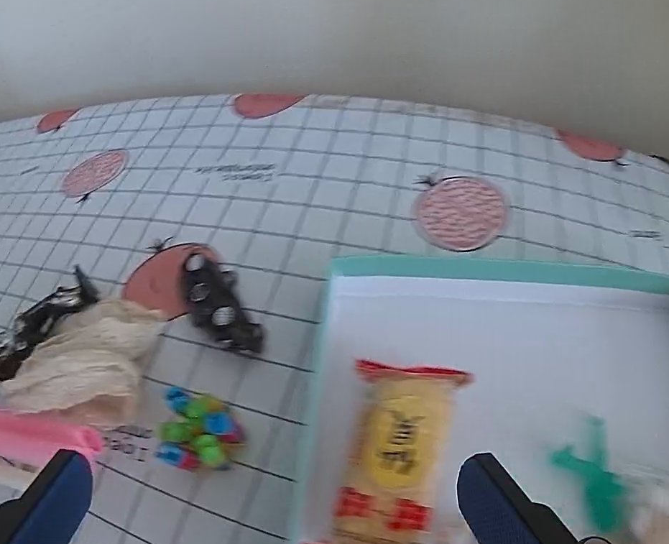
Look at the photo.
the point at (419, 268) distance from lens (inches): 9
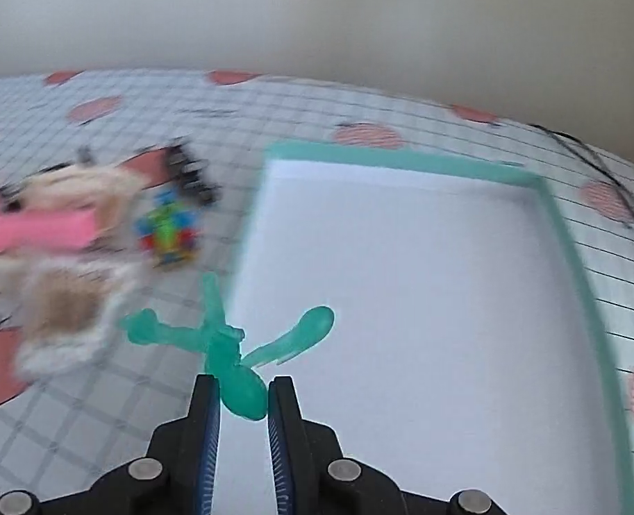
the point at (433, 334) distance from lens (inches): 9
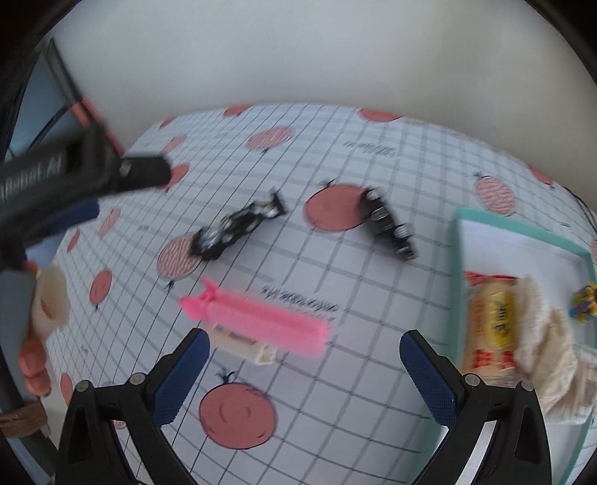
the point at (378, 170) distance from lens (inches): 9
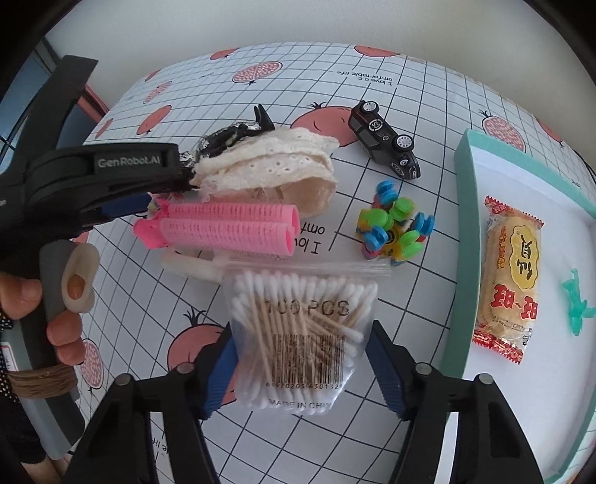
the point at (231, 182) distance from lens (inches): 4
